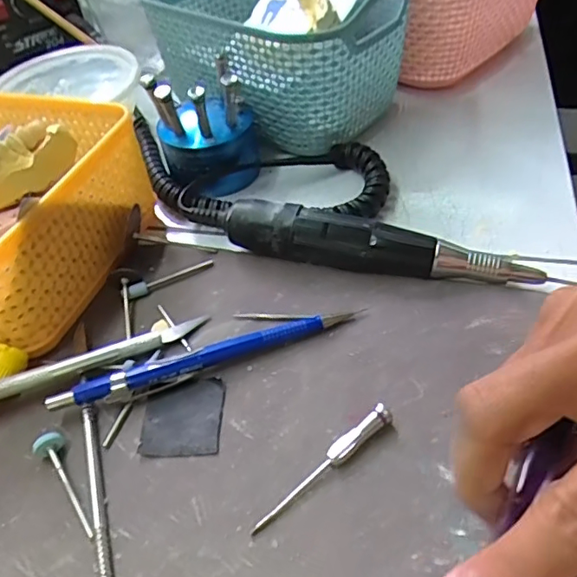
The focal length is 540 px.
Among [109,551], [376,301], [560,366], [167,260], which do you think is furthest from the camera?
[167,260]

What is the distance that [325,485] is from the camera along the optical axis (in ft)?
0.664

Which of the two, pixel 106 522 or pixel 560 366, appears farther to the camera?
pixel 106 522

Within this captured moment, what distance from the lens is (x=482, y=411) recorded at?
0.504 feet

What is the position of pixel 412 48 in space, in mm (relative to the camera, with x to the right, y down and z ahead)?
(88, -170, 384)

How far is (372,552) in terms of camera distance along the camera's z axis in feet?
0.609

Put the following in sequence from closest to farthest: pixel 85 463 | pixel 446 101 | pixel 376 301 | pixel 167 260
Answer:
pixel 85 463 → pixel 376 301 → pixel 167 260 → pixel 446 101

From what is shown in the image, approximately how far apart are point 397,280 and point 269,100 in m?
0.143

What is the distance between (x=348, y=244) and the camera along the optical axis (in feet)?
0.868

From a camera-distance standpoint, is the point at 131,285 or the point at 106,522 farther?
the point at 131,285

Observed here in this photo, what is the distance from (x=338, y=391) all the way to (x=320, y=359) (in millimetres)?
18

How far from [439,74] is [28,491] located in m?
0.363

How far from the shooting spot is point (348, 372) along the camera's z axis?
23.7 centimetres

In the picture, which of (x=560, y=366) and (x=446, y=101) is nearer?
(x=560, y=366)

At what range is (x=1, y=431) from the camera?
0.761ft

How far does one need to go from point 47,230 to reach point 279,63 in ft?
0.520

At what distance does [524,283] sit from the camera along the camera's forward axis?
25.9cm

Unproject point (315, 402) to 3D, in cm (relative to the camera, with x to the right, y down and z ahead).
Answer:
(1.1, 4.8, 22.8)

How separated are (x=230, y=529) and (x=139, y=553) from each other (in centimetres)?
3.3

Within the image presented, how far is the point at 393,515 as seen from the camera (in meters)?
0.193

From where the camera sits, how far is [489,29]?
1.259 ft

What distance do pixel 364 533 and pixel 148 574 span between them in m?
0.076

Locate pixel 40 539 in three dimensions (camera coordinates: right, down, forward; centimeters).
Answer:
(-9.1, 9.1, 19.8)
